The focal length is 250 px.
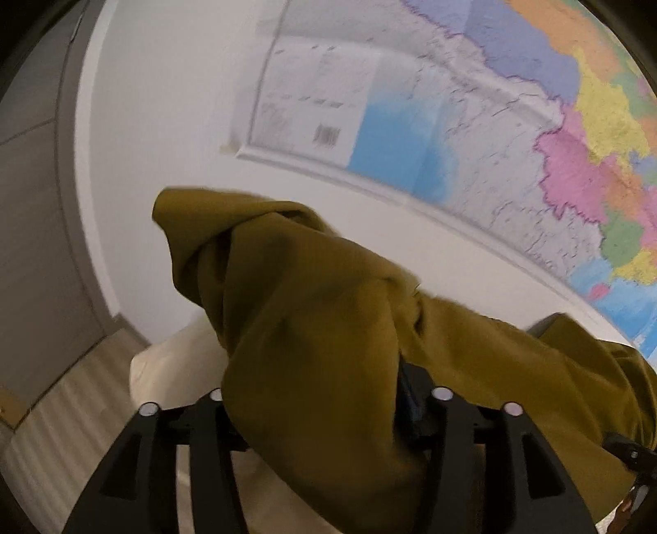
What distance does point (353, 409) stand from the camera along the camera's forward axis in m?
0.071

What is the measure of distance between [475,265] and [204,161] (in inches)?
14.46

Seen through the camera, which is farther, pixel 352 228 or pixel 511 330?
pixel 352 228

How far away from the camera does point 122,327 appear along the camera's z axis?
2.678 feet

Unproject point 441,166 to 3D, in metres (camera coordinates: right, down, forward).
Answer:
(0.107, -0.108, 0.201)

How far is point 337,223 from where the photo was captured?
10.72 inches

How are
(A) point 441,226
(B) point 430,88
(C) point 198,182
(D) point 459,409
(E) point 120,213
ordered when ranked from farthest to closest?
(E) point 120,213, (C) point 198,182, (A) point 441,226, (B) point 430,88, (D) point 459,409

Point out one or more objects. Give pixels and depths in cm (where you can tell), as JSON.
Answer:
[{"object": "wall map", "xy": [492, 123], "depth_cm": 15.7}, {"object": "olive-green garment", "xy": [311, 328]}]

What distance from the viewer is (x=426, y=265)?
0.838 feet

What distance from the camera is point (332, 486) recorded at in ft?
0.196

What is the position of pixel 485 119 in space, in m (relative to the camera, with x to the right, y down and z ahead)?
(0.143, -0.147, 0.159)

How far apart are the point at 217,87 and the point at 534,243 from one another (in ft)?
1.357

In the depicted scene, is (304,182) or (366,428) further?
(304,182)

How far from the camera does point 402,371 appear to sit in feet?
0.288

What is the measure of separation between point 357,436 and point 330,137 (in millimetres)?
250

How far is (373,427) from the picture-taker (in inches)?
2.66

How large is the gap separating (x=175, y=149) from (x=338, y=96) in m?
0.272

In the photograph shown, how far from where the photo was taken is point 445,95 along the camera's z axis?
16.3cm
